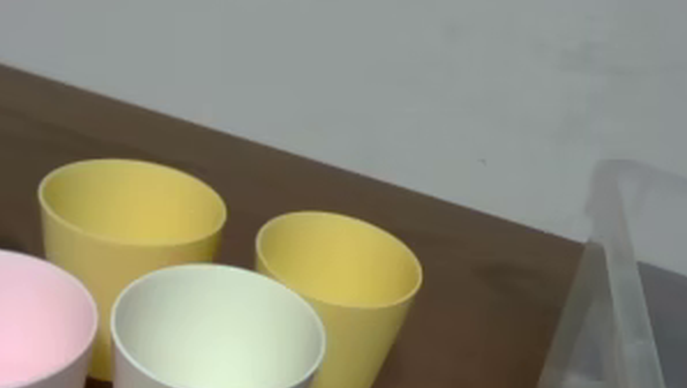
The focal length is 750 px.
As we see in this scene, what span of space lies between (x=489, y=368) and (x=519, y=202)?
8.79 inches

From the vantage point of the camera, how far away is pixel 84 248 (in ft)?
1.009

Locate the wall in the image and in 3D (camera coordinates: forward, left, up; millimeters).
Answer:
[584,3], at (552, -177, 138)

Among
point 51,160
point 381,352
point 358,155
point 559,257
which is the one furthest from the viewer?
point 358,155

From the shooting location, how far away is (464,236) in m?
0.584

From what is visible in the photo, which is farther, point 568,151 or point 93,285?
point 568,151

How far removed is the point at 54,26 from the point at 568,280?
468mm

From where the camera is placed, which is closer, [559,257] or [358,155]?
[559,257]

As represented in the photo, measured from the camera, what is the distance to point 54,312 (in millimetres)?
276

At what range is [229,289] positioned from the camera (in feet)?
0.989

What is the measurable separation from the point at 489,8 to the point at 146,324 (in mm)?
386

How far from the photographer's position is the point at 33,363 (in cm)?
28.4

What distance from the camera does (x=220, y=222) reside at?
32.9cm

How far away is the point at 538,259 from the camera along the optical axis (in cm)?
57.6

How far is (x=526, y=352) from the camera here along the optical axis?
17.89 inches

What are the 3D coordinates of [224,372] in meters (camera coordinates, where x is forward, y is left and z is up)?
(0.310, 0.049, -0.075)

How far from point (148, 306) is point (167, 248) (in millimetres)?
31

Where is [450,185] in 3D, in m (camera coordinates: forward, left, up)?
(0.630, -0.091, 0.006)
